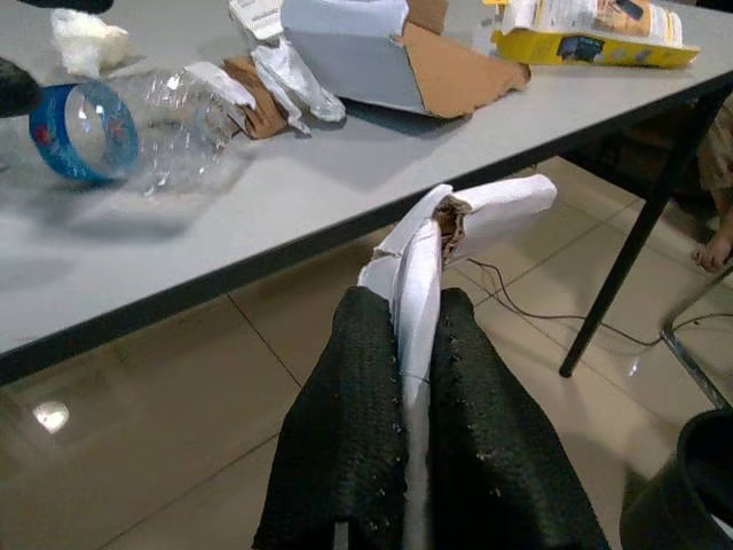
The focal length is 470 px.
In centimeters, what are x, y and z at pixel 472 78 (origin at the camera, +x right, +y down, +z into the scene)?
(8.2, -14.9, 36.0)

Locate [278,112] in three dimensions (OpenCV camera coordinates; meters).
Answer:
(-0.057, -0.104, 0.306)

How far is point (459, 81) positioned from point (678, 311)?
3.121ft

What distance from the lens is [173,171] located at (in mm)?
246

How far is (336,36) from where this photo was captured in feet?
0.885

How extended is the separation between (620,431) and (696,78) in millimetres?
713

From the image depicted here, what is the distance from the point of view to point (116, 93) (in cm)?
22.5

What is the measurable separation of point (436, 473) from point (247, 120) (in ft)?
0.914

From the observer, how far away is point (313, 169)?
27.9 cm

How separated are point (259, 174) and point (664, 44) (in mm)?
375

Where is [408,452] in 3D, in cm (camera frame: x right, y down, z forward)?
(0.6, 2.4, 6.3)

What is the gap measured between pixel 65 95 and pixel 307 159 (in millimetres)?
126

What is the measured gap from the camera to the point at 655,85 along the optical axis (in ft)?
1.308

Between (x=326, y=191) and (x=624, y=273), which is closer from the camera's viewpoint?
(x=326, y=191)

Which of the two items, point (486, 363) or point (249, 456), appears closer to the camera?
point (486, 363)

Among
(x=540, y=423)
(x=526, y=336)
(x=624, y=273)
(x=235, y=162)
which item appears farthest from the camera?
(x=526, y=336)

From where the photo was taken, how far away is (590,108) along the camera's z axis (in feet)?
1.177

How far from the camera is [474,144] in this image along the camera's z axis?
307 mm

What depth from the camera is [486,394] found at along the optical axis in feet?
0.203

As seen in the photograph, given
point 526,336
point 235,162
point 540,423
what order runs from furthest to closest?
1. point 526,336
2. point 235,162
3. point 540,423

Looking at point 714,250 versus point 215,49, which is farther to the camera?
point 714,250

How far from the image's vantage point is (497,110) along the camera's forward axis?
13.70 inches

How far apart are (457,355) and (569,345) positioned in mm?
1092
